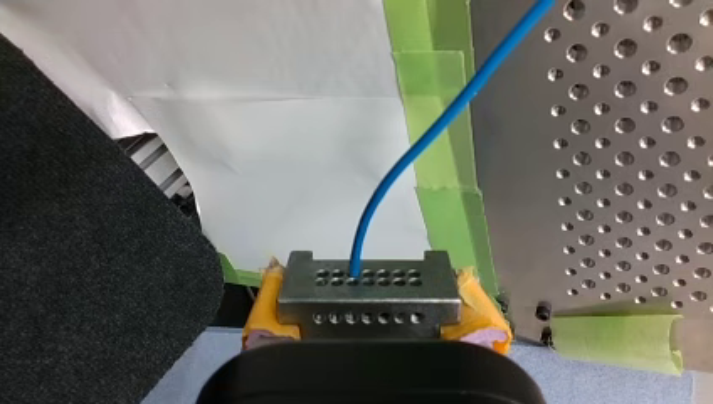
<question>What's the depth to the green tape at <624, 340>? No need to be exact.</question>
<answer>0.33 m</answer>
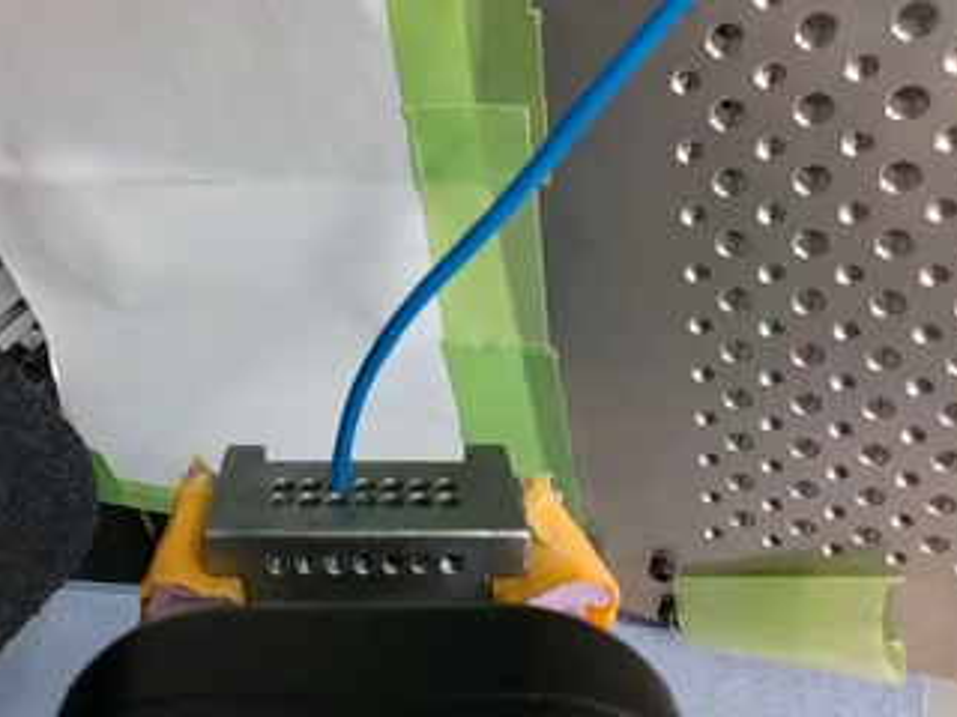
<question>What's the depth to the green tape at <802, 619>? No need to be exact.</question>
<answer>0.34 m</answer>
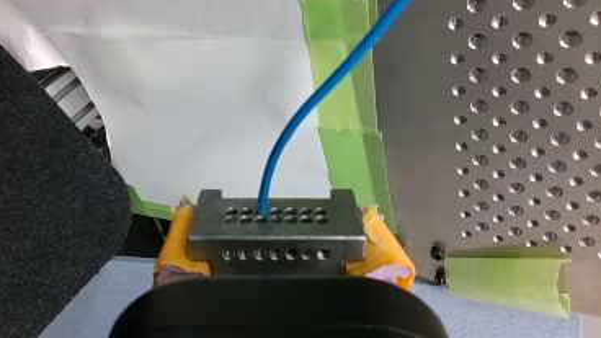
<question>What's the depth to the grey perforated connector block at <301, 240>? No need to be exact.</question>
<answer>0.13 m</answer>
